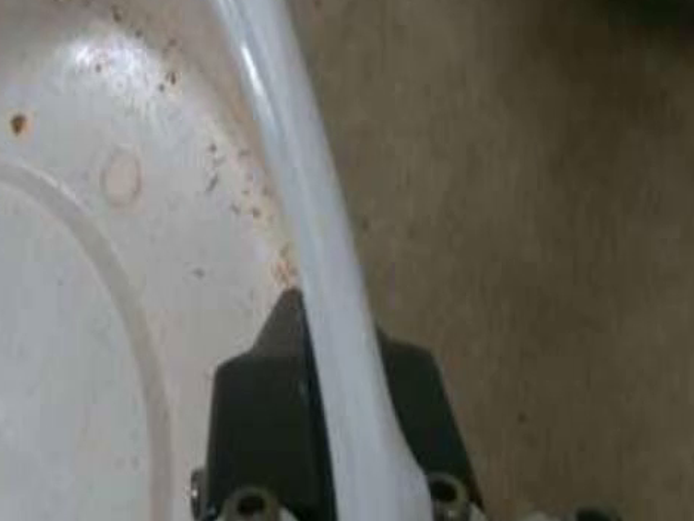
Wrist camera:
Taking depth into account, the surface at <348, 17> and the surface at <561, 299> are 11.6 in apart.
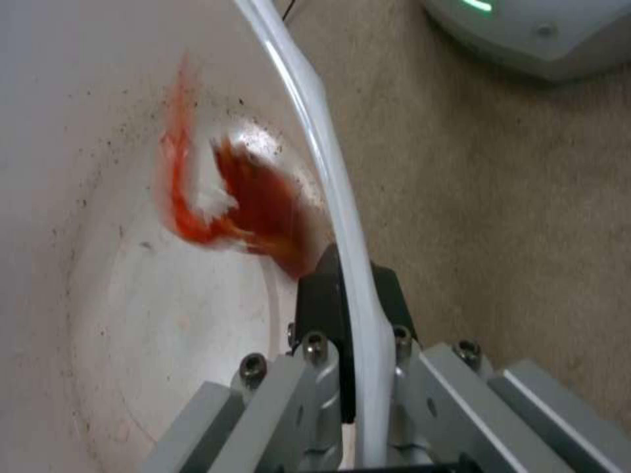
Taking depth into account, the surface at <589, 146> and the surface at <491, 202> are 6.4 in apart.
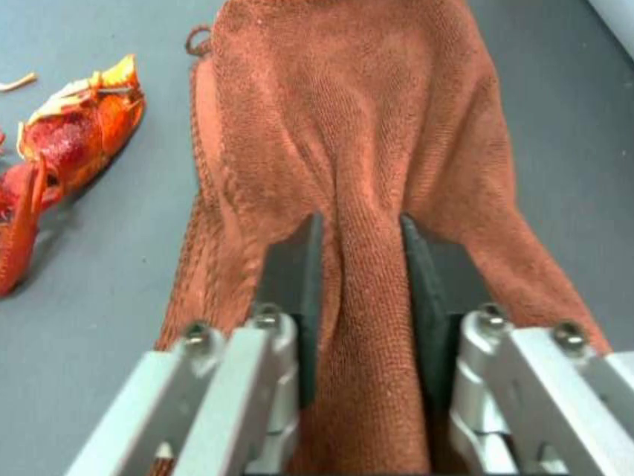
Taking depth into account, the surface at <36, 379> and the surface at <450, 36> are 7.1 in apart.
